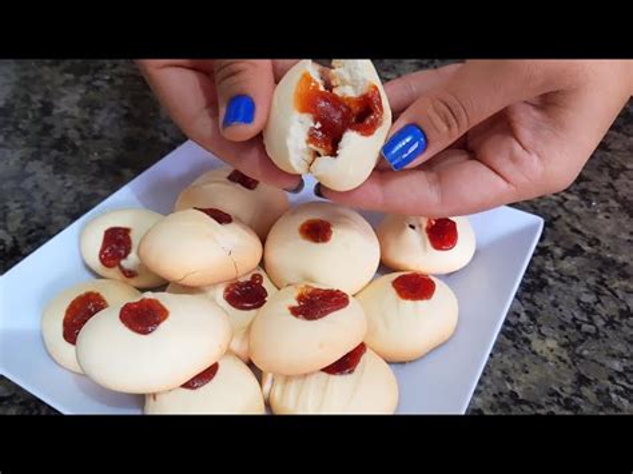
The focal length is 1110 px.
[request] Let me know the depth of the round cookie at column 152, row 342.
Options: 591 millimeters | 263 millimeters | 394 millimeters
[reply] 394 millimeters
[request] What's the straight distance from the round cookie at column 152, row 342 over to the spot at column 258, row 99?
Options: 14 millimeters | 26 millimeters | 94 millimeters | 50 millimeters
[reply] 94 millimeters
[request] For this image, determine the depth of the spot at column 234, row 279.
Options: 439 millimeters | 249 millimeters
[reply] 439 millimeters
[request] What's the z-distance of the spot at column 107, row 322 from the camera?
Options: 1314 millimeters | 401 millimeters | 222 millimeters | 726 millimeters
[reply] 401 millimeters
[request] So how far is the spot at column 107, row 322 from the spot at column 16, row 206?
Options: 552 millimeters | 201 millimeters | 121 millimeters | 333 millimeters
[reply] 121 millimeters
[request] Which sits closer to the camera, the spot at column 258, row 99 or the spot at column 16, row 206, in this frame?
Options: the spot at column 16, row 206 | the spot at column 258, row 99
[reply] the spot at column 258, row 99
